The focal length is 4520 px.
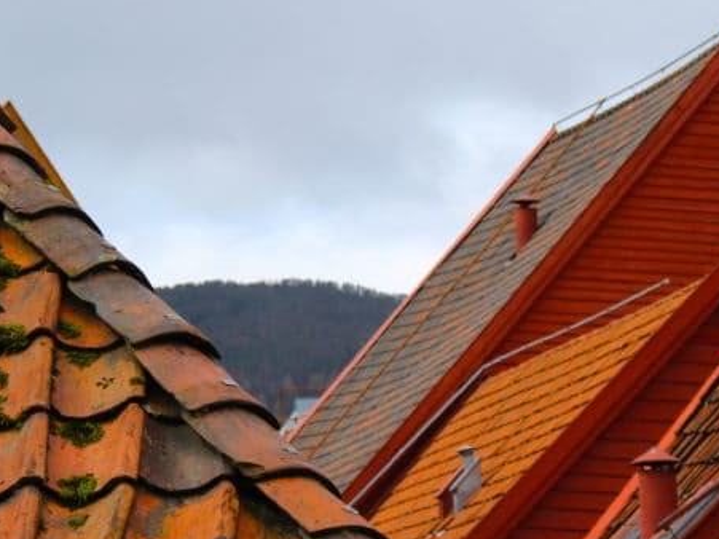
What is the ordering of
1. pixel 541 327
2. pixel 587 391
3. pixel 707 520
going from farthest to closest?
pixel 541 327 > pixel 587 391 > pixel 707 520

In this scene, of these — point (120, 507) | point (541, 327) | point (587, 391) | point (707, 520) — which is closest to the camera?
point (120, 507)

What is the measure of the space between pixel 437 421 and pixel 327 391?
33.4 feet

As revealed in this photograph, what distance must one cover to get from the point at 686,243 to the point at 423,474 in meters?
5.21

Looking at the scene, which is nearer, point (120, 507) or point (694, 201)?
point (120, 507)

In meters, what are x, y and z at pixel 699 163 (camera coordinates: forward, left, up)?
(47.17, -3.53, 1.10)

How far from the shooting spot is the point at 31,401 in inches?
410

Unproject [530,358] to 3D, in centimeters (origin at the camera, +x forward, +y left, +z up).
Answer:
(4528, -170, -88)

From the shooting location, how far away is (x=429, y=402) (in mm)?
44855

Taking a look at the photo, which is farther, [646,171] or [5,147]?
[646,171]

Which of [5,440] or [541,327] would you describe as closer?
[5,440]

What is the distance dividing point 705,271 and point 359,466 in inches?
160

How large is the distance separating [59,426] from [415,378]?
3748cm

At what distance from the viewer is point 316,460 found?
50.9 metres

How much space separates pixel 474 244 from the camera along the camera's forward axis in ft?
178

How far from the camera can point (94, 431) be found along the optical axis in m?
10.4

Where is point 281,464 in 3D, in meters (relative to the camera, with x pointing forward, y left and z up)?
(10.18, 0.18, -0.44)

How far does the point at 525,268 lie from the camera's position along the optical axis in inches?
1840

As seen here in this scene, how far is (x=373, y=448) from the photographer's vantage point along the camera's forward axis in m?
45.6

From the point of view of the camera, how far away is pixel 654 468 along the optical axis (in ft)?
94.2

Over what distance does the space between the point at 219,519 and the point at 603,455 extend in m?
28.3

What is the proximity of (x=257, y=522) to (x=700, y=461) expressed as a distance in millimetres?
19497

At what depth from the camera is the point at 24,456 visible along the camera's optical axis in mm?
10180
